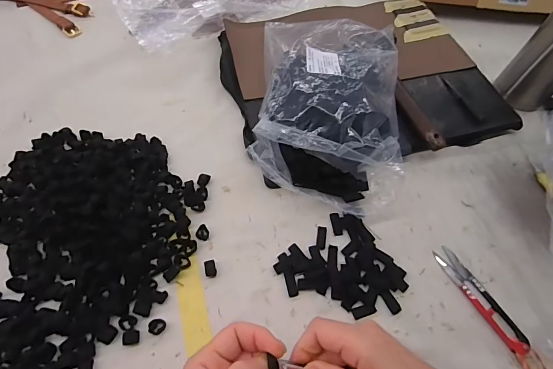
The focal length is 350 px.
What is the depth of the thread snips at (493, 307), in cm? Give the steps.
Opposite edges: (442, 251), (529, 348)
Physical span: about 12.8 cm
Span in pixels = sqrt((529 - 442)^2 + (348 - 251)^2) = 130 px
Distance = focal length * physical span / span in pixels = 350 * 12.8 / 130 = 34.5 cm
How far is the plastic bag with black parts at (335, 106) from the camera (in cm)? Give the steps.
Opposite edges: (343, 19), (343, 212)
Physical span: about 22.9 cm
Span in pixels = 212 - 19 = 193 px
Distance = focal length * physical span / span in pixels = 350 * 22.9 / 193 = 41.5 cm
